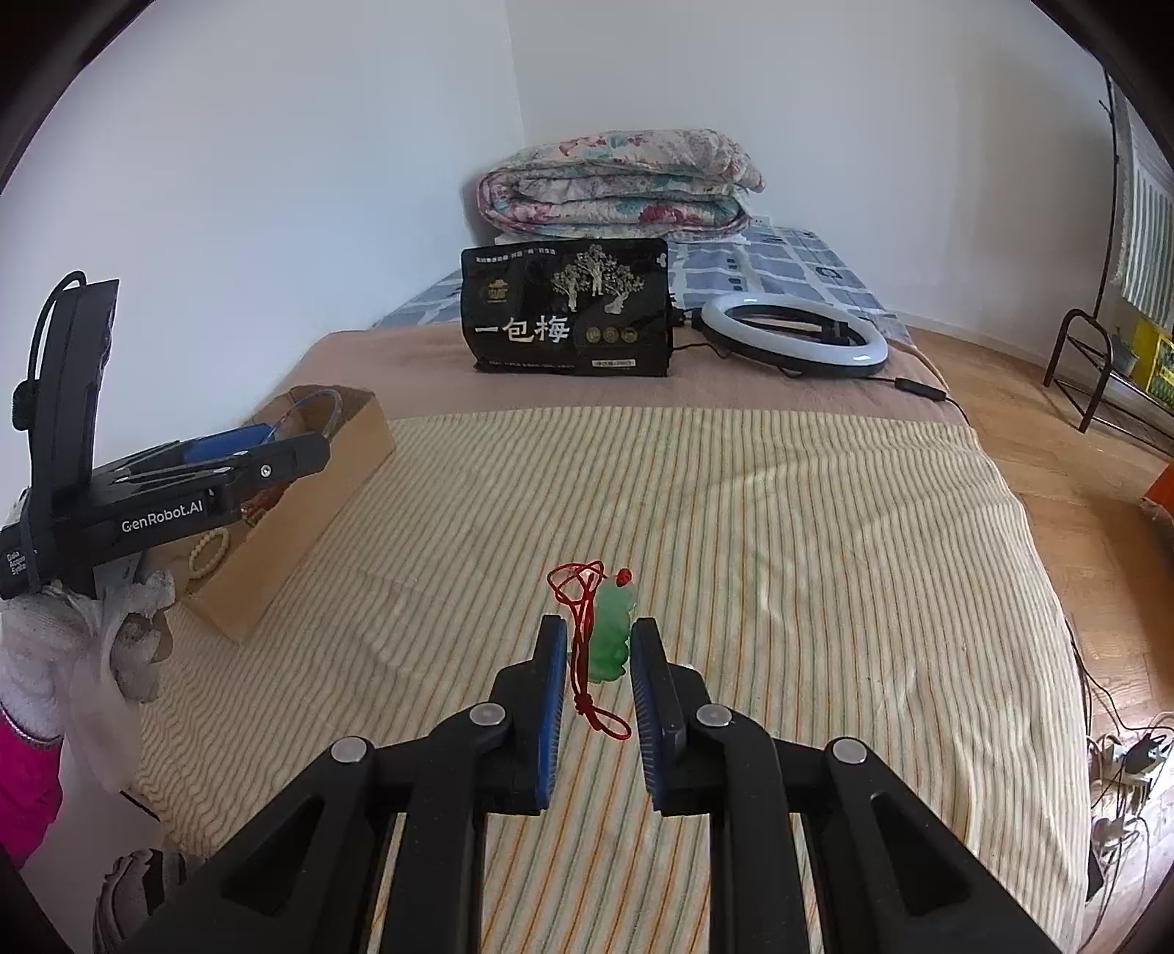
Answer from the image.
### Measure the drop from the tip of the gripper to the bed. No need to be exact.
I'd estimate 0.12 meters.

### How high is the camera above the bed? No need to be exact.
It's 0.24 meters up.

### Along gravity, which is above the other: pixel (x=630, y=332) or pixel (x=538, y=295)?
It's pixel (x=538, y=295).

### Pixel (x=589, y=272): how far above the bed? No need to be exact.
It's 0.11 meters up.

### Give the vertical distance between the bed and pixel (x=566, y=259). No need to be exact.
It's 0.12 meters up.

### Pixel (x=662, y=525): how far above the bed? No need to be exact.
It's 0.00 meters up.

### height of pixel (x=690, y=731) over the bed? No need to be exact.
It's 0.16 meters up.

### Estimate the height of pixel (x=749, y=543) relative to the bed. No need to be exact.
Its height is 0.00 meters.

